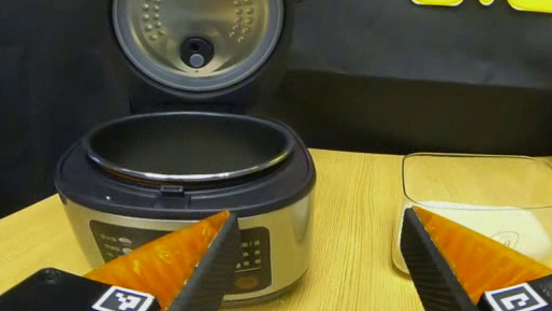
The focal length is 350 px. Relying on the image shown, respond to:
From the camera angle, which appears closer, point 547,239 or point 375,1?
point 547,239

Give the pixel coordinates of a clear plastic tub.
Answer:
(489,199)

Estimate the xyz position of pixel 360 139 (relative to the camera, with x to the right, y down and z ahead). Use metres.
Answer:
(0.168, -0.034, 0.668)

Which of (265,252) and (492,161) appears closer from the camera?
(265,252)

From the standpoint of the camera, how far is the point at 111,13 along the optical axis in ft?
0.978

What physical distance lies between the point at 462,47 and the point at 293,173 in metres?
0.462

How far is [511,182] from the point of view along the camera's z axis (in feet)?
1.563

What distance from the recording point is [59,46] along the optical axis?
0.669 metres

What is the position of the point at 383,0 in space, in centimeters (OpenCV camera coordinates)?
(19.5, -31.5, 53.5)

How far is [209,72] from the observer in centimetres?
36.2

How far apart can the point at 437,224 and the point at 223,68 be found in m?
0.302

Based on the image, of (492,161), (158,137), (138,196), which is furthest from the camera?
(492,161)

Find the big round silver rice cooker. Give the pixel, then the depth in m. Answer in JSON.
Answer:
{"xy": [186, 199], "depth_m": 0.211}

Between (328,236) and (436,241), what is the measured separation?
295 millimetres

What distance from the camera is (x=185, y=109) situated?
36.6 cm

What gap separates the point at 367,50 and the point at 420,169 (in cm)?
26.7

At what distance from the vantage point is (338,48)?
1.947 ft

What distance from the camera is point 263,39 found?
0.347m

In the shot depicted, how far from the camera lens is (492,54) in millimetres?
490
